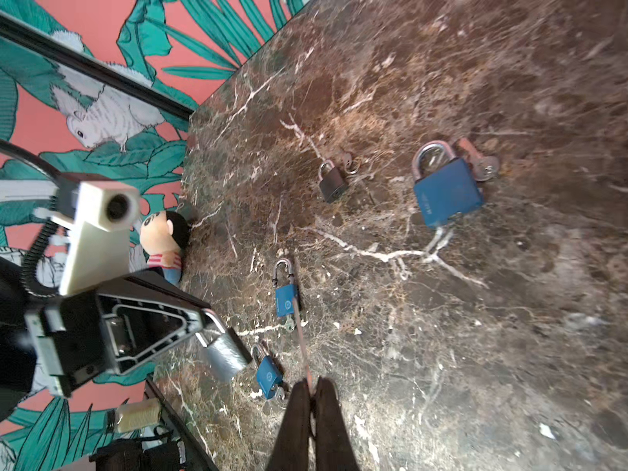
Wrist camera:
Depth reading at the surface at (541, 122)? 19 centimetres
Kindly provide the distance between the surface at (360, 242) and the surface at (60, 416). 82 centimetres
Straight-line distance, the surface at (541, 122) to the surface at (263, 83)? 44 centimetres
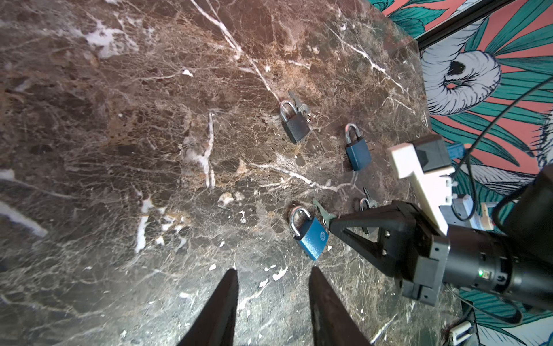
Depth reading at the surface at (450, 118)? 57 centimetres
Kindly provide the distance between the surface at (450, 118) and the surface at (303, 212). 61 centimetres
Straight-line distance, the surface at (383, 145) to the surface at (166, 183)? 39 centimetres
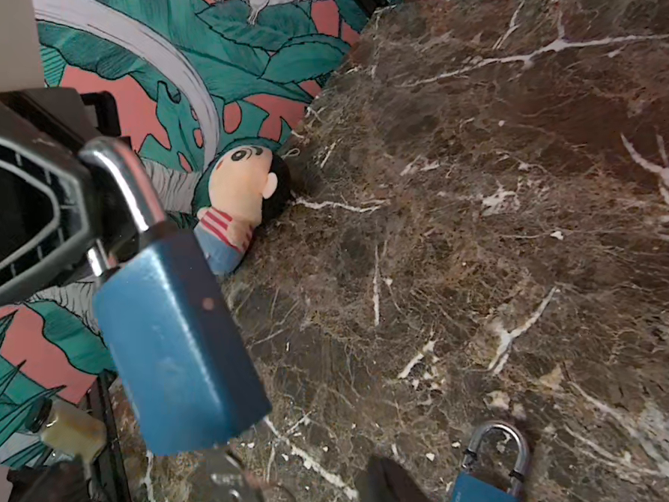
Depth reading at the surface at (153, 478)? 57 centimetres
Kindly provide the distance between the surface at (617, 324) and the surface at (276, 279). 35 centimetres
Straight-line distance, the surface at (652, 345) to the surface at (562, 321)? 5 centimetres
